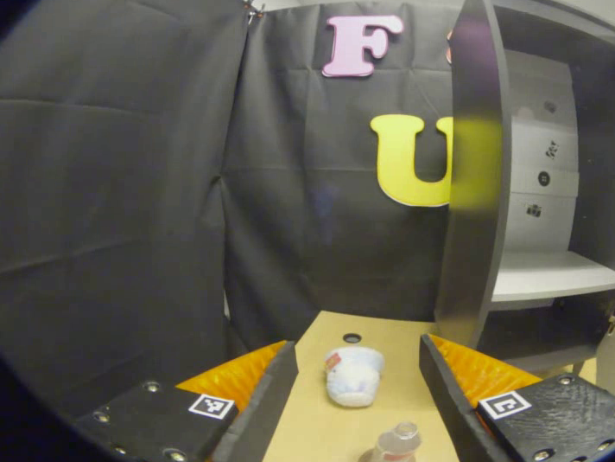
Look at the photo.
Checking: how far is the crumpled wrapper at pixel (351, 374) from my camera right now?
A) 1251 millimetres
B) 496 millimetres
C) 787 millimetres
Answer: B) 496 millimetres
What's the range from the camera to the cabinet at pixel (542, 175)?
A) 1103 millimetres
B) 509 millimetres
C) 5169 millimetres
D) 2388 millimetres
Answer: B) 509 millimetres
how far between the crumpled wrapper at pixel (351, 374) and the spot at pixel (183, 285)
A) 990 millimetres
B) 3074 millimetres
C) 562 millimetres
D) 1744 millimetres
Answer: C) 562 millimetres
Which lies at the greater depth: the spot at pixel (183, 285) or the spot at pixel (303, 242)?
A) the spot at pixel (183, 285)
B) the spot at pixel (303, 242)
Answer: B) the spot at pixel (303, 242)
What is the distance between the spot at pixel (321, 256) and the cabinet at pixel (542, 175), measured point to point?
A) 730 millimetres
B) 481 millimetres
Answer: A) 730 millimetres
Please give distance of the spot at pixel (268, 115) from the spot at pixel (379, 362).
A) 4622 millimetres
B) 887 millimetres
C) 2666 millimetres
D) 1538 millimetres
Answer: B) 887 millimetres
